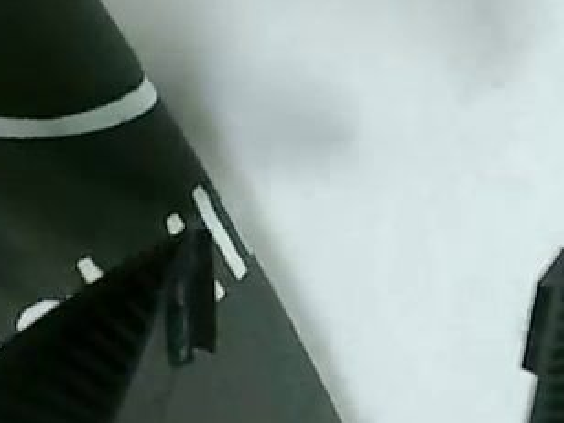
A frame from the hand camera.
Give me the range from the camera to point 130,315. (Unit: cm) No need to be exact. Reply in plain English. In camera coordinates, point 130,315 has a depth of 11 centimetres.
In this picture, how far from the camera is point 464,96? (Unit: cm) No need to be exact. Reply in plain English. In camera coordinates, point 464,96 has a depth of 15 centimetres.
how far between point 433,57 and point 456,270
(Unit: cm) No need to be exact. Reply in plain English. The distance from point 433,57 to point 456,270 is 4 centimetres.
What's the range from the camera to point 348,33? (Unit: cm) No need to be exact. Reply in plain English. From the viewpoint of this photo, point 348,33 is 14 centimetres away.
Point 337,108: more than 20 centimetres from the lens or not? Reply YES or NO. NO
